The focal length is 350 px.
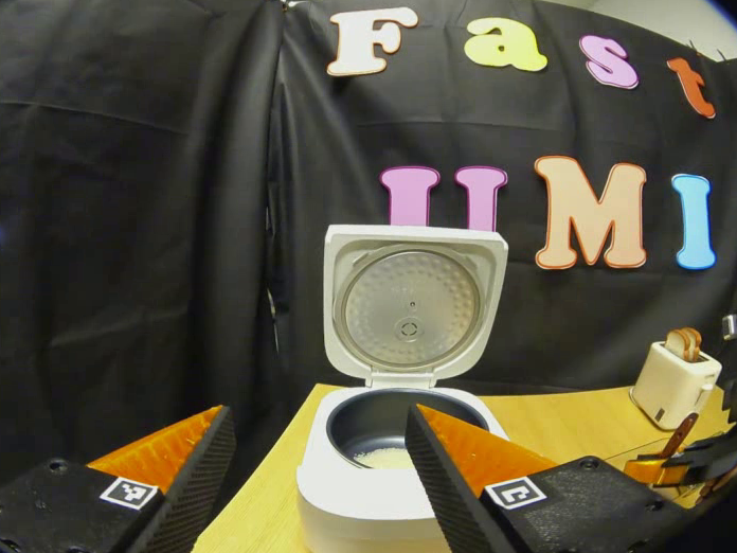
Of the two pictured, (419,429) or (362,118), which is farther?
(362,118)

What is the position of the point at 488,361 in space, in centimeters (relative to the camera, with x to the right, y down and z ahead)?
(33.6, 26.6, 87.0)

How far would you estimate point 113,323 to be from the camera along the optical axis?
0.422 meters

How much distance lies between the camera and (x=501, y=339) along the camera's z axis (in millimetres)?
854

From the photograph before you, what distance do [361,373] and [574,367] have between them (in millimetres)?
704

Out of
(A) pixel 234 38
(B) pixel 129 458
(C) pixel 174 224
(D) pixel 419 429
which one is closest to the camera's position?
(B) pixel 129 458

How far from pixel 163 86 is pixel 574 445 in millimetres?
1109

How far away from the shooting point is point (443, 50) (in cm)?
76.9

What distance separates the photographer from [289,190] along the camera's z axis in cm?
83.0

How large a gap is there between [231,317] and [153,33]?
0.720m

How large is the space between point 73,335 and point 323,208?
0.678 meters

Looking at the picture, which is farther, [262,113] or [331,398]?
[262,113]

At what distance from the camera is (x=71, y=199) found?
1.082 ft

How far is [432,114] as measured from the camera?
81.7cm

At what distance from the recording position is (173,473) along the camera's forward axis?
3.03 inches

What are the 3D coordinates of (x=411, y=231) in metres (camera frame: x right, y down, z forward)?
(0.054, -0.062, 0.412)

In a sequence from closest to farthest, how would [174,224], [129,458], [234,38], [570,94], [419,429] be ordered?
[129,458]
[419,429]
[174,224]
[234,38]
[570,94]

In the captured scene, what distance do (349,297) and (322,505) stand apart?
0.957 ft

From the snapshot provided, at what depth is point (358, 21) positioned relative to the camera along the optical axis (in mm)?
801

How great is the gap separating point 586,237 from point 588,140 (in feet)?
0.986

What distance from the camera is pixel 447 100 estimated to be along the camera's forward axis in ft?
2.617

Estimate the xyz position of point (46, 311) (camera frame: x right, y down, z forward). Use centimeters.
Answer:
(-43.3, 6.4, 30.3)

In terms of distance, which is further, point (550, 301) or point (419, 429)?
point (550, 301)
